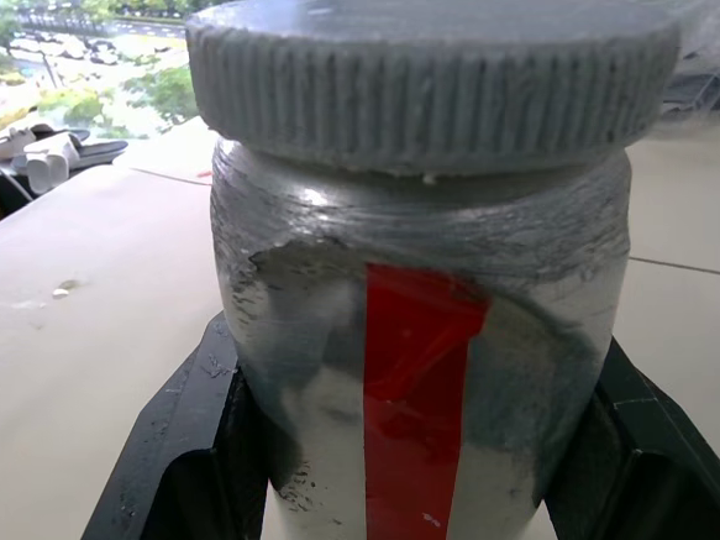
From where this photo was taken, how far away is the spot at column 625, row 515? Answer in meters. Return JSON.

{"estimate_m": 0.062}

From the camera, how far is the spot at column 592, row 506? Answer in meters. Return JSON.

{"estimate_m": 0.066}

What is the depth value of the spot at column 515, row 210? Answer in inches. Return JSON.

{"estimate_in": 2.1}

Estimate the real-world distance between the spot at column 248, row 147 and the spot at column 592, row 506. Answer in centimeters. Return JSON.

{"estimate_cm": 6.5}

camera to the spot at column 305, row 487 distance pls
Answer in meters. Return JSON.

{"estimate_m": 0.070}

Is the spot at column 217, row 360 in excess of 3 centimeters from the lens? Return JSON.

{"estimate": true}

